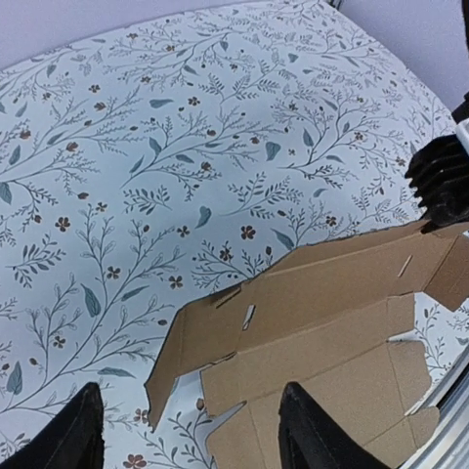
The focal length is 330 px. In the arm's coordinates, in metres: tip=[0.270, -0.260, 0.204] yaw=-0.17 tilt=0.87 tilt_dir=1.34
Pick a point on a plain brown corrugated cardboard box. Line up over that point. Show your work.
Plain brown corrugated cardboard box: pixel (313, 322)
Where the gripper would land: (173, 384)
Offset right in the image ≈ 0.120 m
Offset up in the image ≈ 0.050 m
Image right, in the arm's axes = (cos(yaw), sin(yaw)) = (cos(-0.17), sin(-0.17)) = (0.986, -0.169)
Image up, in the arm's axes = (-sin(yaw), cos(yaw)) = (0.169, 0.986)
Move = offset right · image right + offset up · image up = 0.120 · (0.986, -0.169) + 0.050 · (0.169, 0.986) = (0.127, 0.029) m
Target = tip + move = (0.270, -0.260) + (0.127, 0.029) = (0.397, -0.231) m
Length of the move = √(0.127² + 0.029²) = 0.130 m
Already lined up (within 0.02 m)? 0.130 ≥ 0.02, so no
